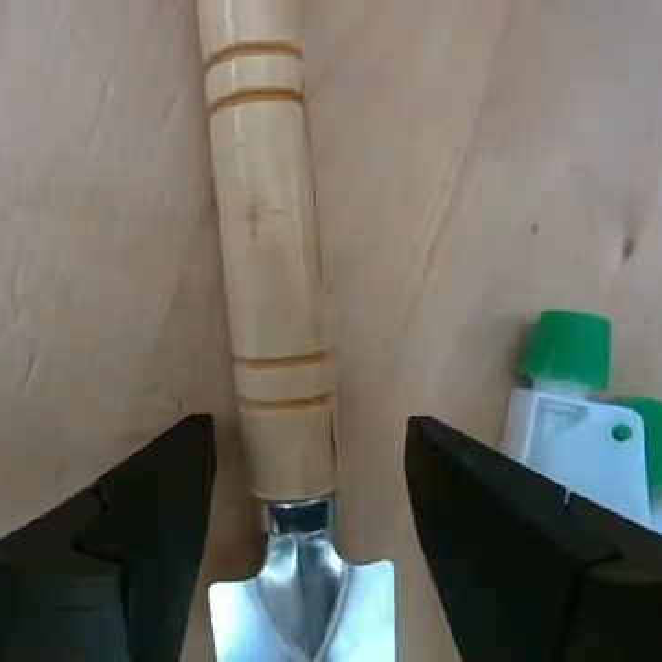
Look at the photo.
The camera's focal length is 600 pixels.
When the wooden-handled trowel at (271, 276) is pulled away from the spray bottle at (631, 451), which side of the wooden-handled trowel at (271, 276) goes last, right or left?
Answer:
right
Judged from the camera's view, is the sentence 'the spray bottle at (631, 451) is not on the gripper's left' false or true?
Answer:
true
